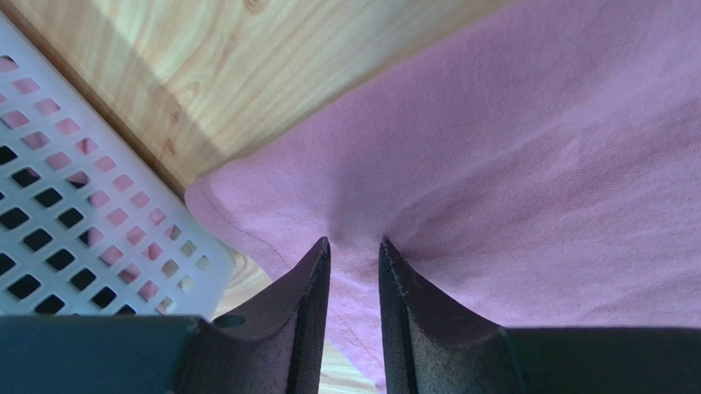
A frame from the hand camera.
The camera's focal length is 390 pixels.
Operator: Left/right offset of the white basket near (92, 246) with respect to the end effector? In cm, please. Return JSON. Count right as positive.
Robot: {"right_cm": -10.3}
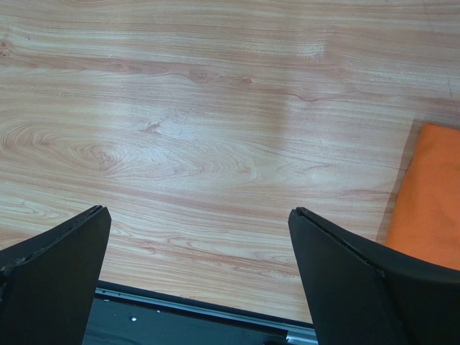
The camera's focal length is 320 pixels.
Operator: Left/right offset of the orange t-shirt near (453, 219) with respect to the end effector? In cm, please. Return JSON. Count right as positive.
Robot: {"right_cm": 22.5}
